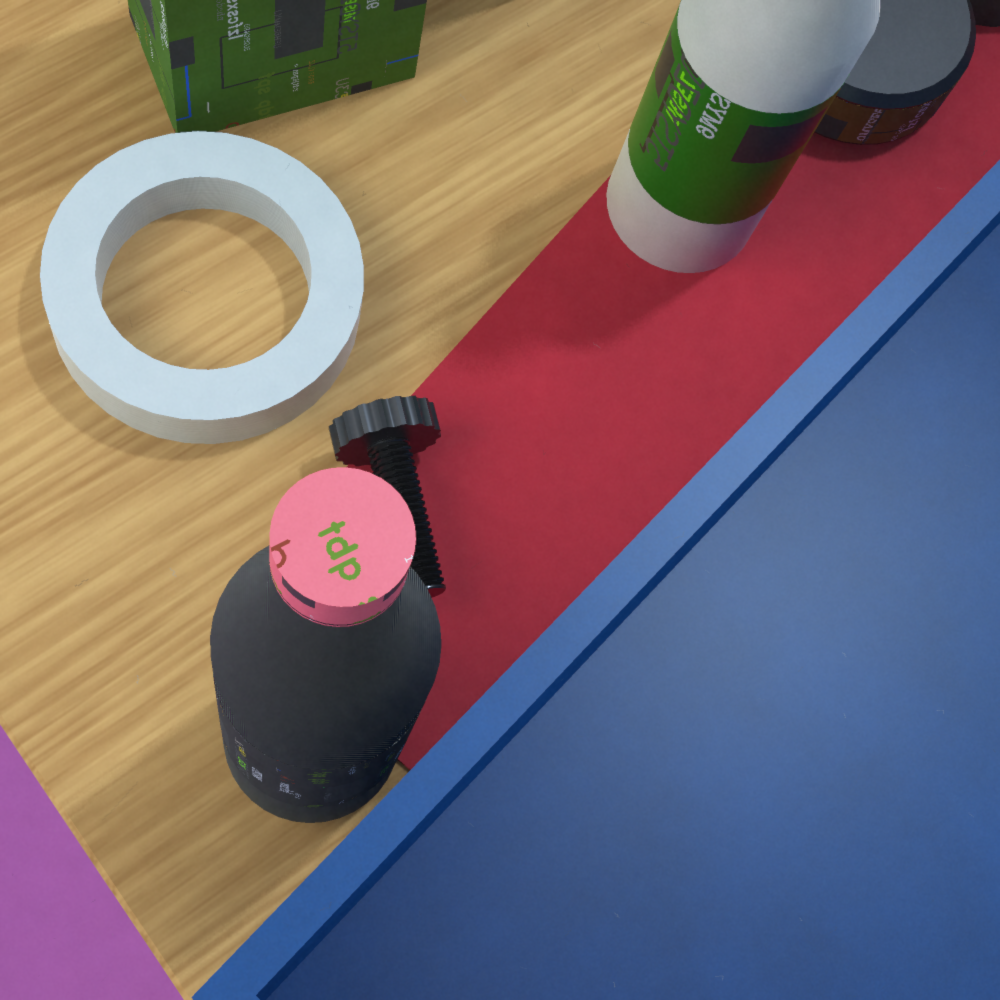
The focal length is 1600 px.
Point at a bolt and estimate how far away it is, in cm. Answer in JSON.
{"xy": [390, 458], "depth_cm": 55.6}
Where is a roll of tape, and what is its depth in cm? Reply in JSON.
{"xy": [172, 188], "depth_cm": 58.6}
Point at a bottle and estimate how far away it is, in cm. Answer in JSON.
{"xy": [324, 649], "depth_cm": 36.1}
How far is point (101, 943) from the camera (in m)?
1.155
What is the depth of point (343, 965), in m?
0.522
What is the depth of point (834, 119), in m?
0.634
